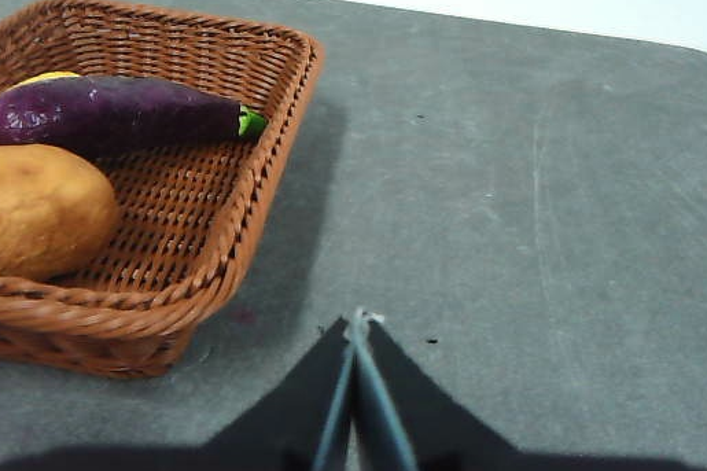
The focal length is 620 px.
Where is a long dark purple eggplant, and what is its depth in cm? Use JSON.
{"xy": [110, 113], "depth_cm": 29.1}
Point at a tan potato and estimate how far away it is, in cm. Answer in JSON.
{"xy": [0, 210], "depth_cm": 22.4}
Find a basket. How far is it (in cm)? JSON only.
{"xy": [282, 143], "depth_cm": 29.1}
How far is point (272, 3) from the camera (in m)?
0.659
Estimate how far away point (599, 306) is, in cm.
32.7
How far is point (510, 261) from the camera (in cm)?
34.9
